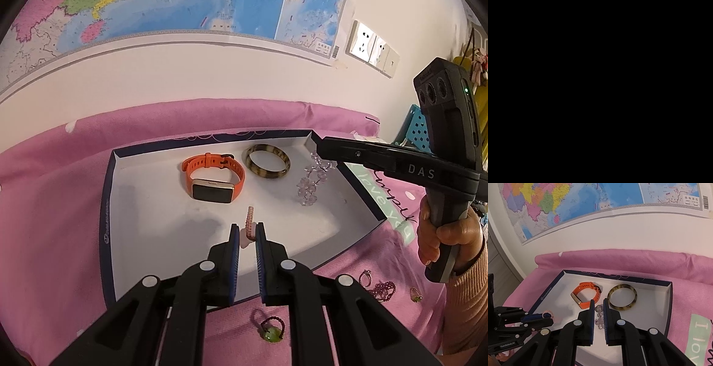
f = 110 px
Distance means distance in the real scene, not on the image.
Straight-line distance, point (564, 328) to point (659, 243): 25.0 centimeters.
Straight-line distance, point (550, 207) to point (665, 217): 33.8 centimeters.
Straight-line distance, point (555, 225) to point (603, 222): 18.8 centimeters.
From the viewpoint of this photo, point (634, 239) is 24.2 centimeters away.
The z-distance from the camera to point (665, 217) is 16.7 centimeters.
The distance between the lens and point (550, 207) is 27.3 centimeters.
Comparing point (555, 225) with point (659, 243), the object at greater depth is point (555, 225).
